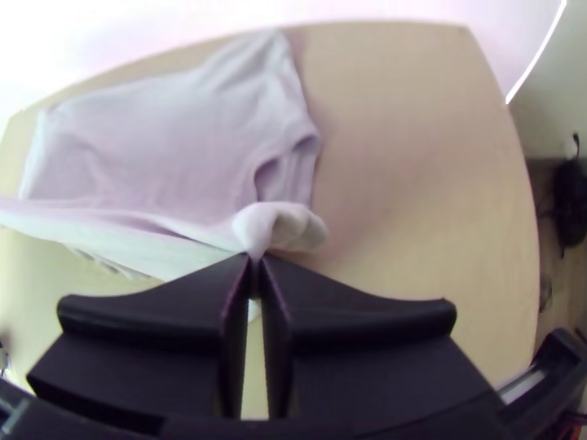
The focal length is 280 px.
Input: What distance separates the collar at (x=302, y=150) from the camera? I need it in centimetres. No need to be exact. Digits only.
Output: 30
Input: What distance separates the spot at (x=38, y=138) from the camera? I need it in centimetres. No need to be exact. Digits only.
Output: 41
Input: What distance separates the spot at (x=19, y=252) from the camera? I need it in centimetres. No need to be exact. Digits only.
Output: 36
